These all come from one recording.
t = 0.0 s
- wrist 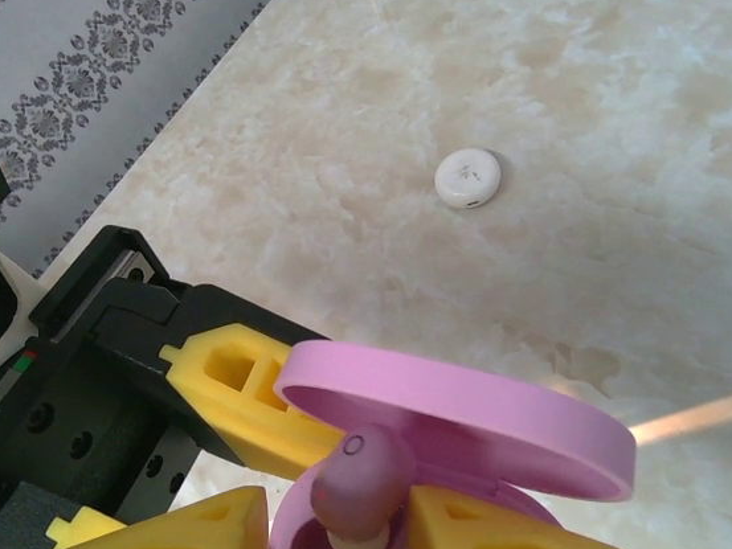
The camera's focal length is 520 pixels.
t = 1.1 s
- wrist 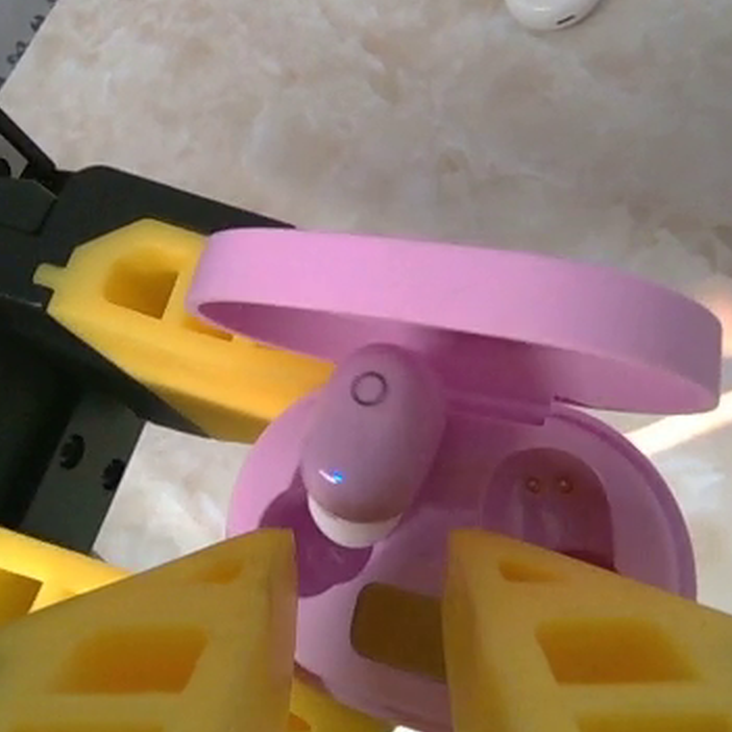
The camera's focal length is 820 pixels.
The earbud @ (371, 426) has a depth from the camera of 0.092 metres.
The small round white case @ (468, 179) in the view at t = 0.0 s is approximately 0.049 metres in width.
